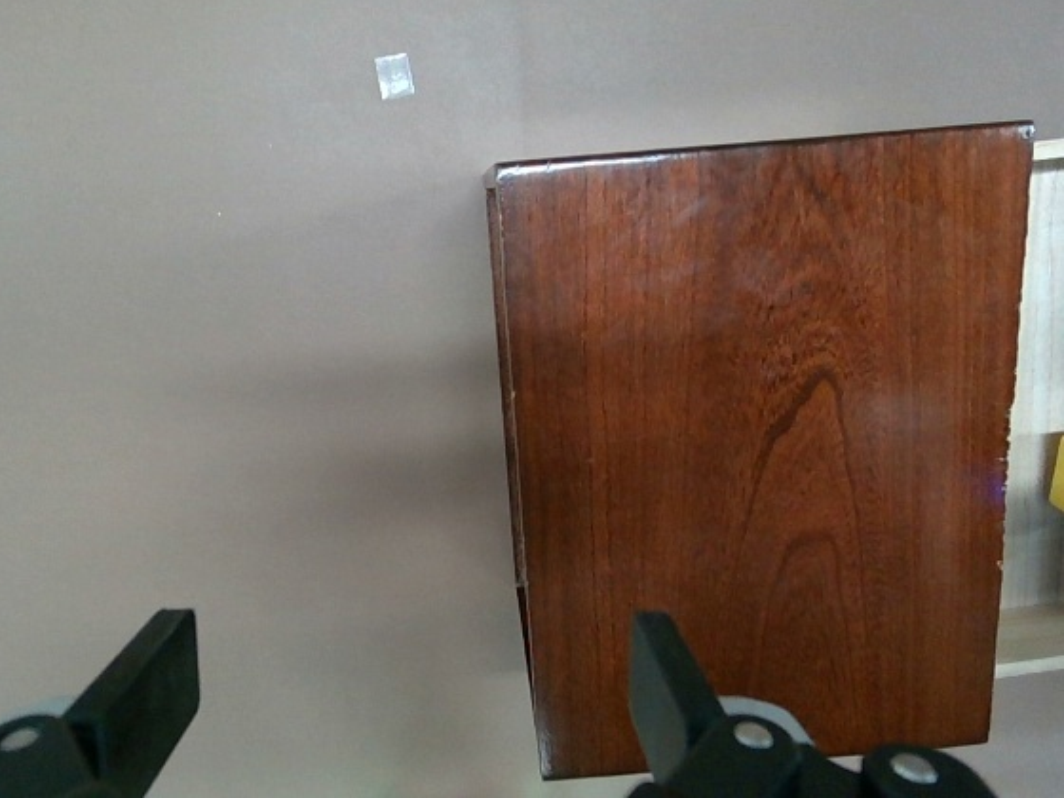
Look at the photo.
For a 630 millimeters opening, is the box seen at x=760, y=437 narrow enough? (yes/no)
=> Yes
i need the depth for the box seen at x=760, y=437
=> 374 millimeters
